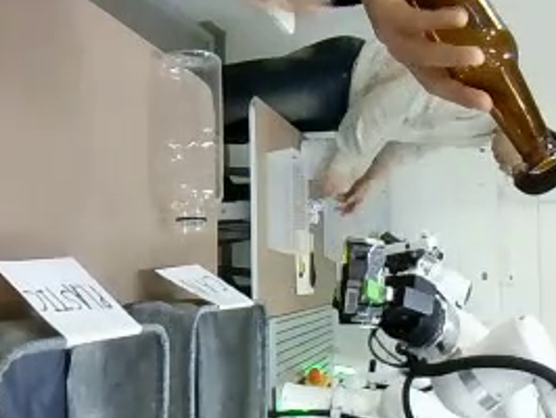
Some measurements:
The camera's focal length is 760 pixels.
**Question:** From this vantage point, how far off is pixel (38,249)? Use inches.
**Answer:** 27 in

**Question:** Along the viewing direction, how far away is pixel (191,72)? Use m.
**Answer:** 1.08 m

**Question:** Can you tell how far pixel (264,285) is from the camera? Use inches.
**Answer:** 81 in

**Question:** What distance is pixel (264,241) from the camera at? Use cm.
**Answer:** 206 cm

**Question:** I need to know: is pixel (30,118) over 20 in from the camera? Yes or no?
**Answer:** yes

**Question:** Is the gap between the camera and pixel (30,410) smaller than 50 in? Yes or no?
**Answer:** yes

